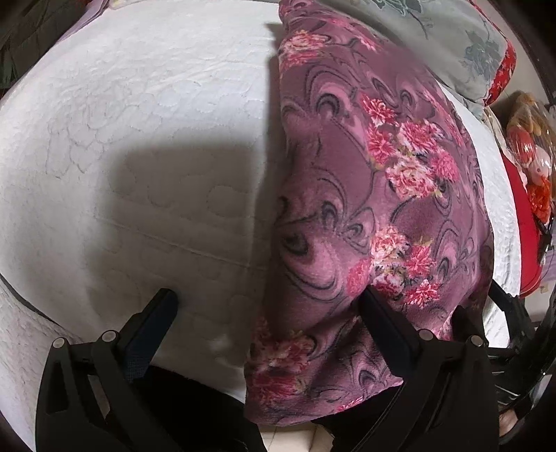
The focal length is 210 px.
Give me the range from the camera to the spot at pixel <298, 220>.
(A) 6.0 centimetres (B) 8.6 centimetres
B
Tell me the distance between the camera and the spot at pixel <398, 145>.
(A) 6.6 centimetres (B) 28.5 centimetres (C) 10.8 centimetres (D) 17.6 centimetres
C
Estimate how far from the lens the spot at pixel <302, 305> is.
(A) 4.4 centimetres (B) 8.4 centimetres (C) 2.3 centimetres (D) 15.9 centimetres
B
